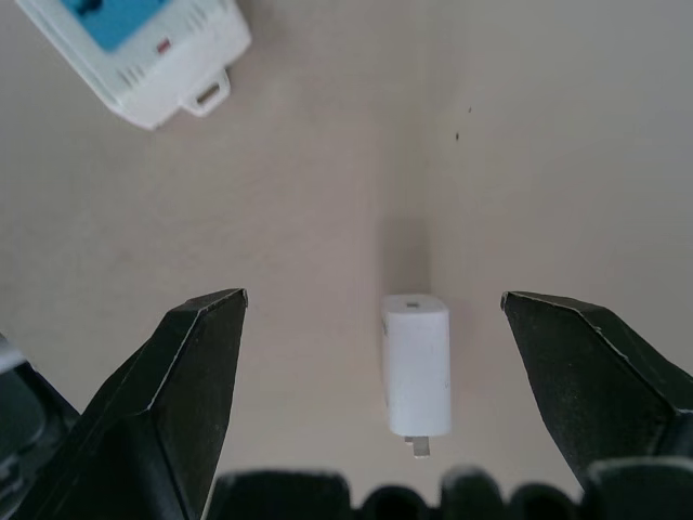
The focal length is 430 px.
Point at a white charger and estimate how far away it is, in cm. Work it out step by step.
Location: (417, 368)
Endpoints: (383, 375), (450, 374)
Size in pixels = √((450 − 383)² + (375 − 374)²) = 67 px
Physical size ≈ 2.5 cm
Distance from the camera = focal length × physical size / size in pixels = 430 × 2.5 / 67 = 16.0 cm
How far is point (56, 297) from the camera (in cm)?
19.5
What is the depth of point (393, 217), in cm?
18.8
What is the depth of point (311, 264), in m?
0.190
